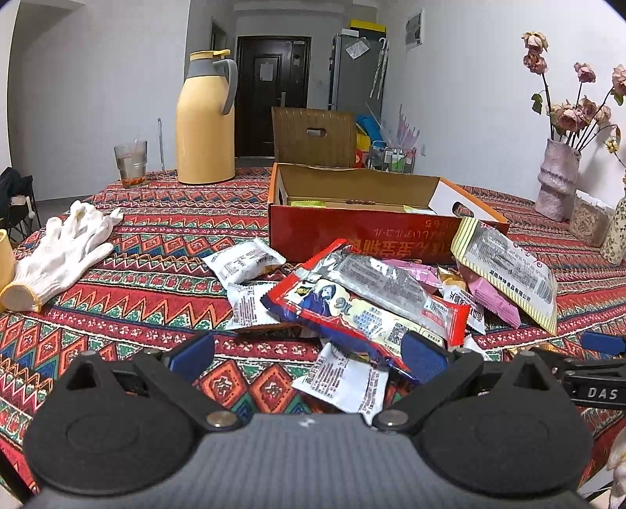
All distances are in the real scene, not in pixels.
**Question:** How far are point (508,331) and point (551,254) from each other? Reply in plain English.
**Answer:** From point (508,331) to point (551,254) it is 337mm.

**Question:** Depth of point (508,331) from the viewer? Reply in plain English.
**Answer:** Point (508,331) lies at roughly 248mm from the camera.

**Question:** Estimate the true distance between point (462,121) and point (389,207). Reply in plain English.
**Answer:** Point (389,207) lies at a distance from point (462,121) of about 1298mm.

**Question:** Seen from the camera, which is farther off, point (197,352) or point (462,121)? Reply in plain English.
**Answer:** Looking at point (197,352) and point (462,121), the one further back is point (462,121).

**Question:** From the camera, how far is point (443,382)? Reply in plain English.
**Answer:** The camera is separated from point (443,382) by 73mm.

